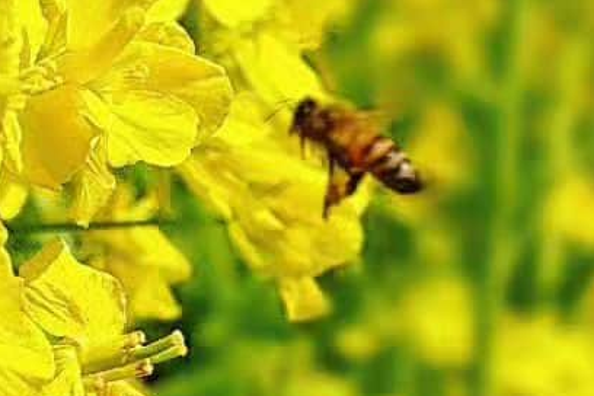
How far is the green stem near (489, 342) from where the picture was taken?
Options: 40 cm | 67 cm
Answer: 40 cm
Depth reading at the honey bee?
Options: 12 cm | 48 cm | 24 cm
Answer: 24 cm
